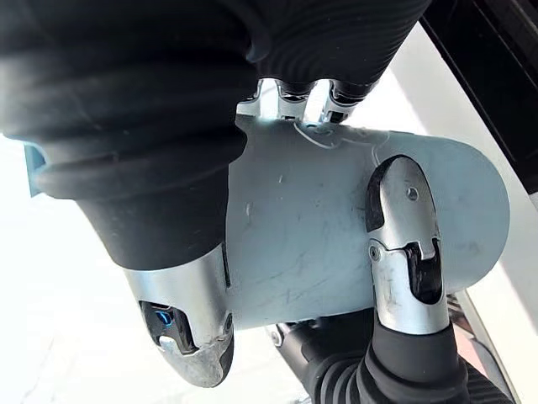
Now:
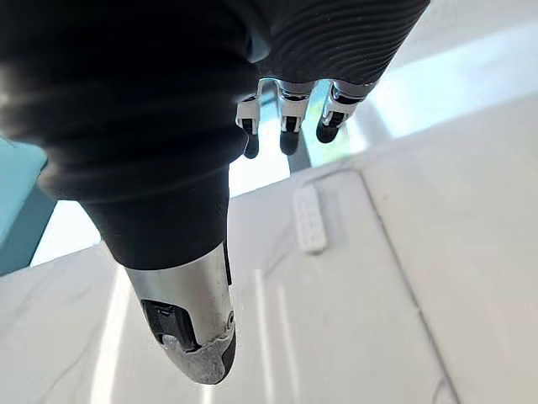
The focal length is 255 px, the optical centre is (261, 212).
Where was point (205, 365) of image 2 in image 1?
on the gripper
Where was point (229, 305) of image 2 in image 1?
on the gripper
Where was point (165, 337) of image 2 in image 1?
on the gripper
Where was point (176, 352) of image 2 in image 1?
on the gripper
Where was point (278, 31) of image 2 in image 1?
on the gripper
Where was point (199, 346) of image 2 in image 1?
on the gripper
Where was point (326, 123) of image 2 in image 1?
on the gripper
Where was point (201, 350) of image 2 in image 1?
on the gripper
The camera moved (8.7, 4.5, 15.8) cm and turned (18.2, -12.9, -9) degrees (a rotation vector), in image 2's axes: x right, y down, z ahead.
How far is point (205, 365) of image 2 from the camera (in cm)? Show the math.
Same point in image 1: it moves with the camera, so can't triangulate
Depth by eye ≈ 8.4 cm
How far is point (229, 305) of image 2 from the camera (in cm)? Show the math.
Same point in image 1: it moves with the camera, so can't triangulate
Depth by eye ≈ 8.8 cm
